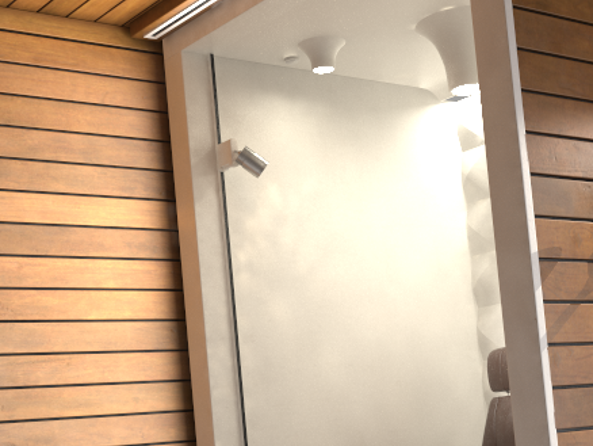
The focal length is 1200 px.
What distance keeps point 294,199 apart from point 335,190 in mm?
255

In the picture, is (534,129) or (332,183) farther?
(332,183)

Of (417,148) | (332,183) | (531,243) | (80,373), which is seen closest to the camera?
(531,243)

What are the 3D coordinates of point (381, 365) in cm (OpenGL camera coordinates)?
(41, -68, -572)

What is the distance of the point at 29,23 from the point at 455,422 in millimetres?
2746

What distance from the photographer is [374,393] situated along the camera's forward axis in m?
5.65

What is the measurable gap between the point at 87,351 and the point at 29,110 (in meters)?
1.02

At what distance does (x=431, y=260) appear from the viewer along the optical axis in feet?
19.9

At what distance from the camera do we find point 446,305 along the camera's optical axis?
19.9ft

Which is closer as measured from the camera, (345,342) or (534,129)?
(534,129)

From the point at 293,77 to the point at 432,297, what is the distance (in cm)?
128

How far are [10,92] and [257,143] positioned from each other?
113 centimetres

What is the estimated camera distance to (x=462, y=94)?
538cm

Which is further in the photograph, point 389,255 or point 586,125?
point 389,255

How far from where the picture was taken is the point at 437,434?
585cm

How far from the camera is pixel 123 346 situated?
5.11 m

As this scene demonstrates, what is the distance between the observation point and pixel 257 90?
5602 millimetres

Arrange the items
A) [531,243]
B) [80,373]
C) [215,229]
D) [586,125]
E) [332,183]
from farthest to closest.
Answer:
[332,183] → [215,229] → [80,373] → [586,125] → [531,243]

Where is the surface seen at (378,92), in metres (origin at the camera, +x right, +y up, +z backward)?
(0.41, 0.64, -6.06)

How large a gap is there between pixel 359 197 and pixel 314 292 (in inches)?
22.4

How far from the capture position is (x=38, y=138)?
508 centimetres

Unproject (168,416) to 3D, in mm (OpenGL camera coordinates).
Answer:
(-557, -839, -5165)

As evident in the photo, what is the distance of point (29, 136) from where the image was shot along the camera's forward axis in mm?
5057
